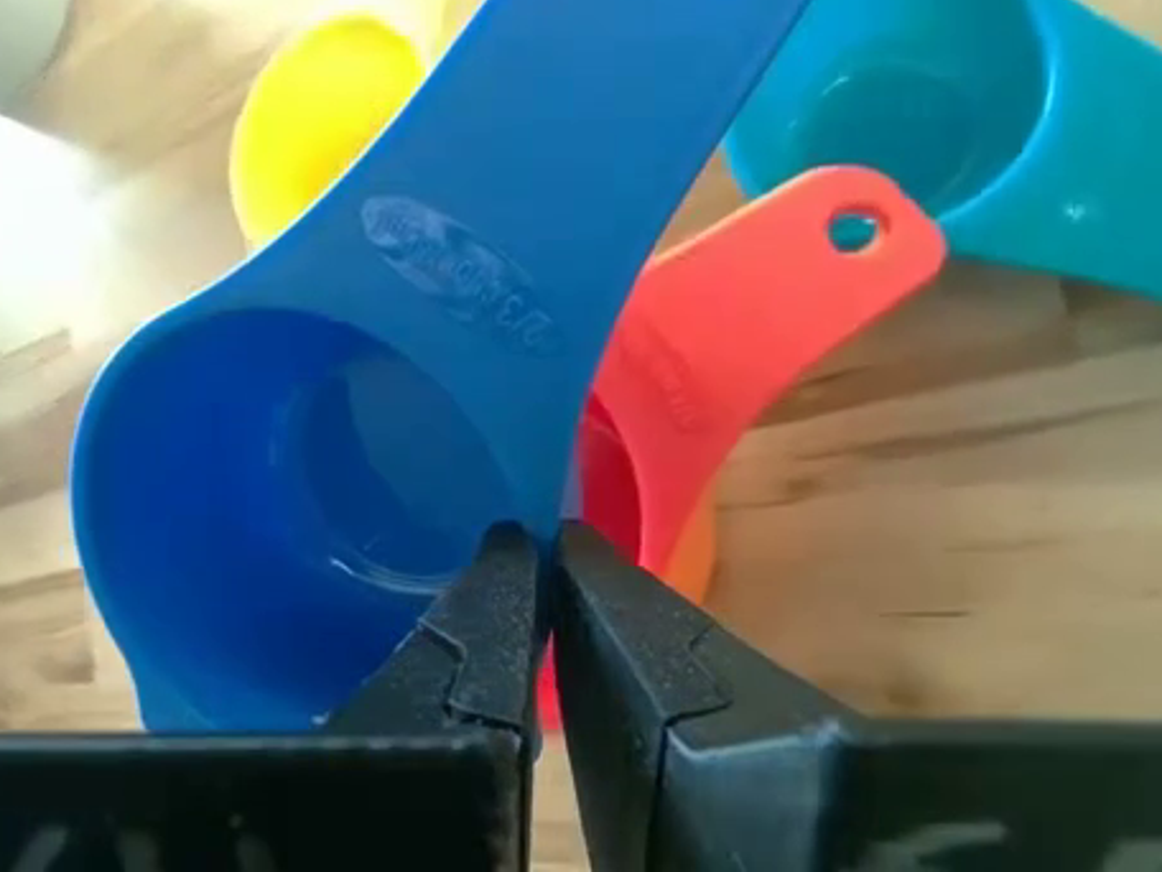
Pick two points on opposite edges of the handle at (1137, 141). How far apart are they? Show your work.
Physical span ~ 4.0 cm
Opposite edges: (1102, 280), (1161, 51)
Span in the image = sqrt((1161 - 1102)**2 + (280 - 51)**2) = 236 px
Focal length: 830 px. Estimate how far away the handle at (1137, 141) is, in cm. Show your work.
Distance = focal length * physical span / span in the image = 830 * 4.0 / 236 = 14.1 cm
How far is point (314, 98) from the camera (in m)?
0.242
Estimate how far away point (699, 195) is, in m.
0.209
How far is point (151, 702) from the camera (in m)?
0.128
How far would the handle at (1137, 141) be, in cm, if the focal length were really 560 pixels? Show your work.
Distance = focal length * physical span / span in the image = 560 * 4.0 / 236 = 9.5 cm
